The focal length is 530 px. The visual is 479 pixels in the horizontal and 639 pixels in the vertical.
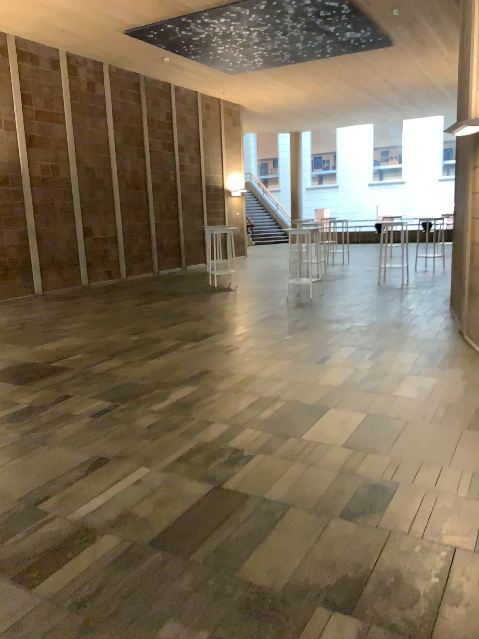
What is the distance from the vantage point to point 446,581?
6.99ft

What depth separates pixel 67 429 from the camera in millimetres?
3762

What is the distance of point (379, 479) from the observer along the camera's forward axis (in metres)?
2.95

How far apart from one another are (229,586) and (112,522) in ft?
2.50

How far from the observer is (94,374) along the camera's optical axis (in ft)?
16.1

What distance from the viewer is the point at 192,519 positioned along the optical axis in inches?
103

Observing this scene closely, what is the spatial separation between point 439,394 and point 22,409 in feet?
10.8

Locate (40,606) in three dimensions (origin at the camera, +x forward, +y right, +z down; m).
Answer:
(2.09, -0.79, 1.14)

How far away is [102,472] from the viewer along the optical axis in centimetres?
313

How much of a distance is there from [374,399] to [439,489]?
4.49ft

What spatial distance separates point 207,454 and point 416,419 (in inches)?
59.7

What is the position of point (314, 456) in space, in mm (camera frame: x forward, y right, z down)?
(3244, 452, 852)

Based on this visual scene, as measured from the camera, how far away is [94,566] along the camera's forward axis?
229cm

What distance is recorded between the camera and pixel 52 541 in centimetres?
248

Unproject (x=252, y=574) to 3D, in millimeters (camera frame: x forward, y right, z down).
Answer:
(2215, 48, 1072)

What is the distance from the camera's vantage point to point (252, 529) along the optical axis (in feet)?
8.30

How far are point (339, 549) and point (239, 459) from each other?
3.31 feet
